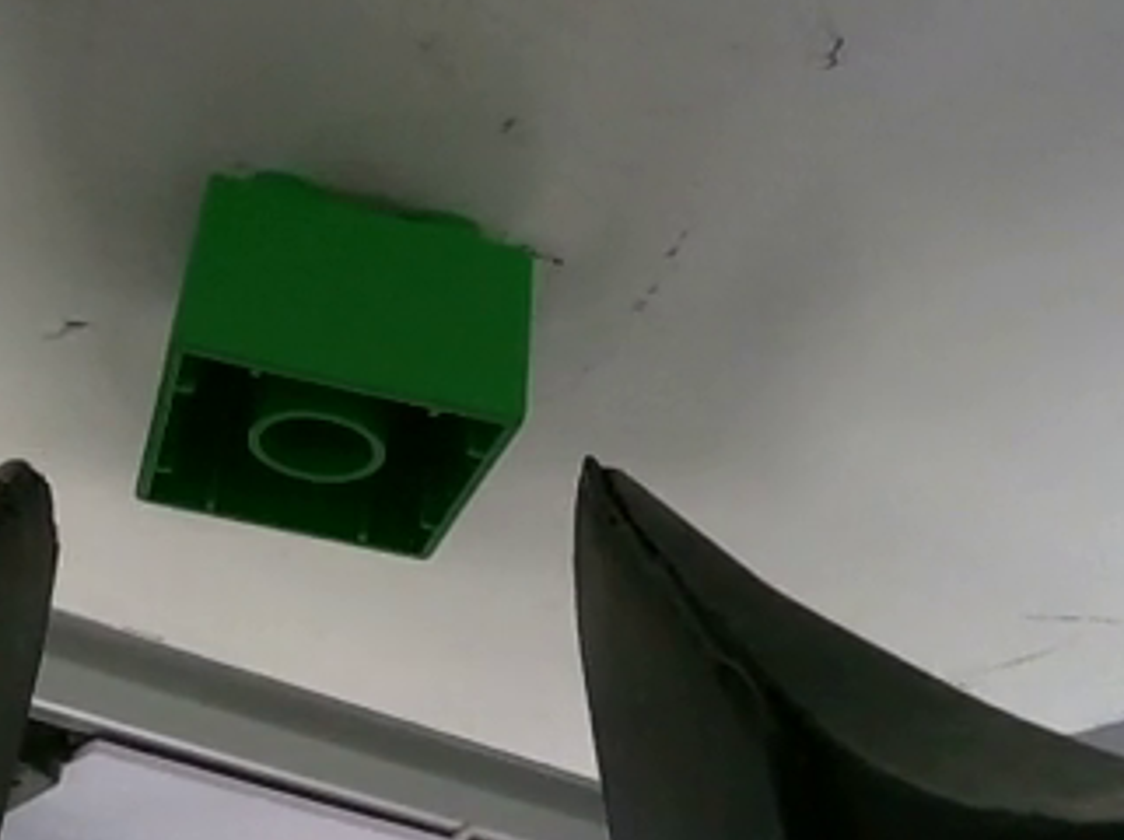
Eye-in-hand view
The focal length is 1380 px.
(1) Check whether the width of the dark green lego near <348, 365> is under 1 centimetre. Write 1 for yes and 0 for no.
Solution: 0
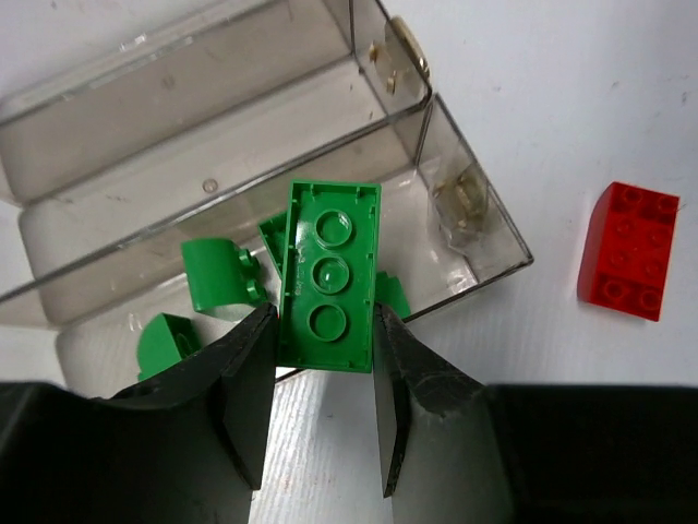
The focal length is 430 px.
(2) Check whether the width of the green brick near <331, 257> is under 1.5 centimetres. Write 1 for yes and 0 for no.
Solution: 0
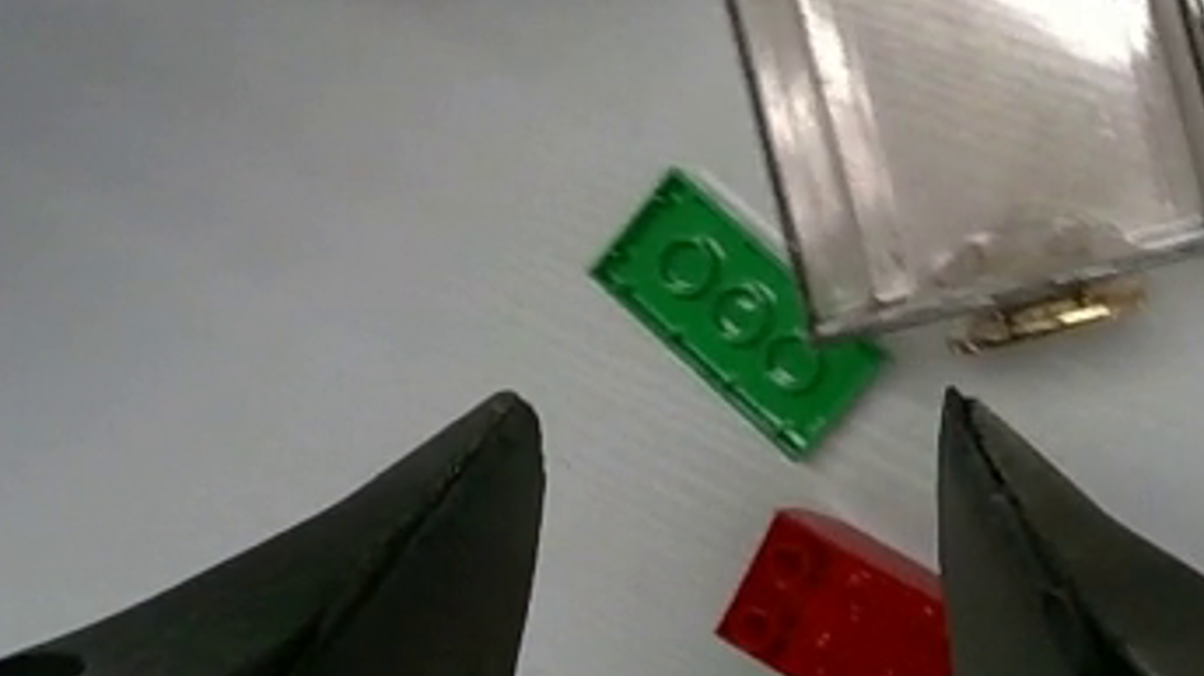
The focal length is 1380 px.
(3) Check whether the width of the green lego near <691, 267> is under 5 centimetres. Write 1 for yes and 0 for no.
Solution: 1
